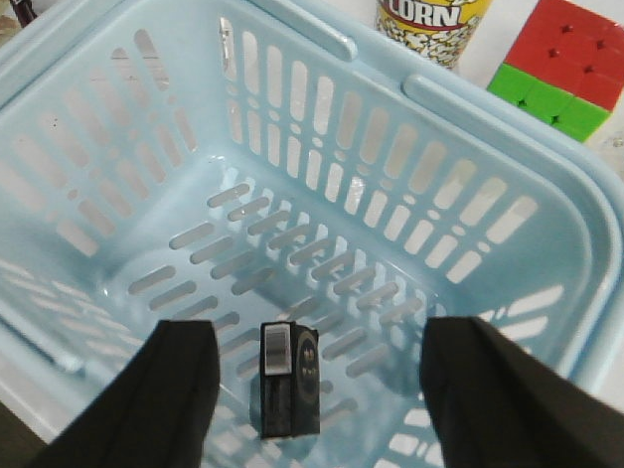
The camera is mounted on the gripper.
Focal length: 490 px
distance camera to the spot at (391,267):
16 inches
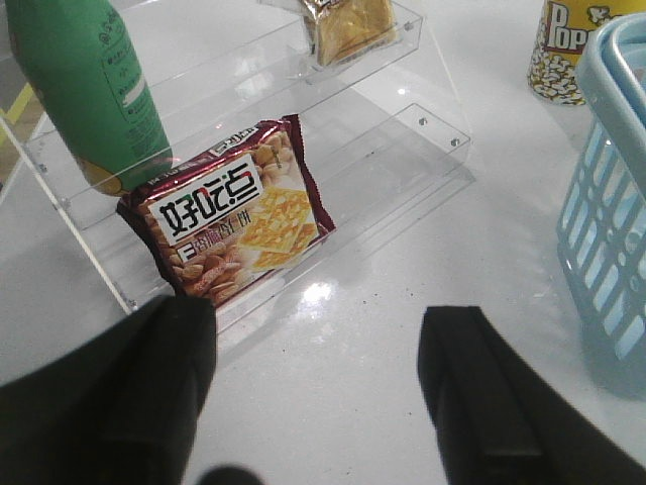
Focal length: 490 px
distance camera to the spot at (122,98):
12 inches
